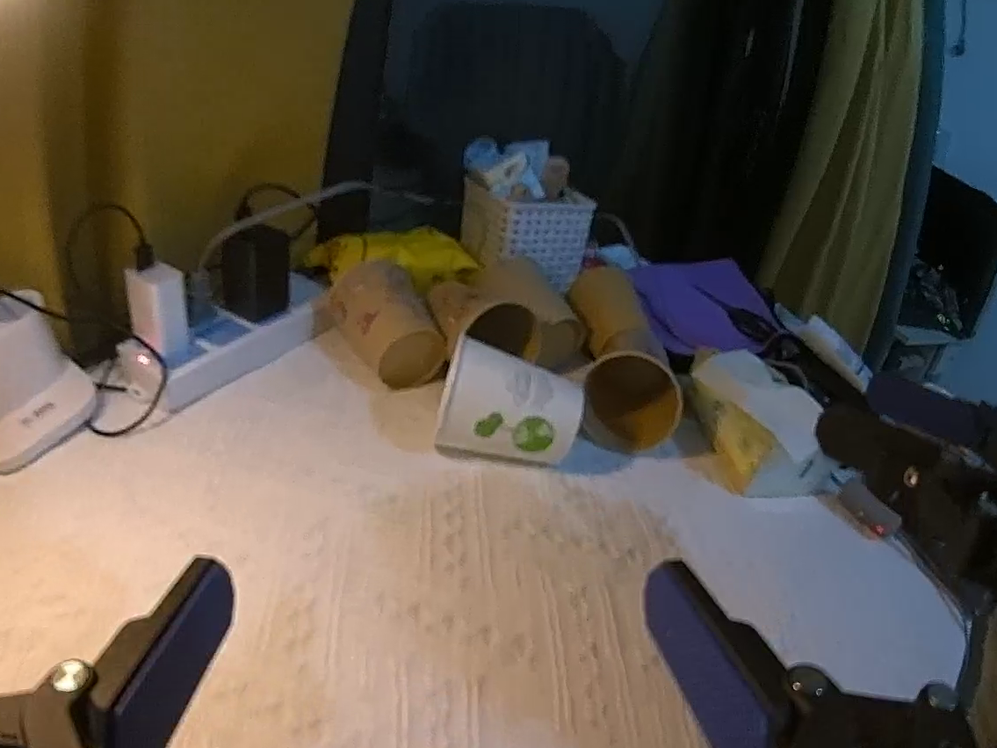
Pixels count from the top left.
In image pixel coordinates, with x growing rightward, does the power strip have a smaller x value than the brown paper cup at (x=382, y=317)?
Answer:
yes
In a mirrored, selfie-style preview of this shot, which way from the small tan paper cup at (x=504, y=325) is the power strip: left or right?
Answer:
right
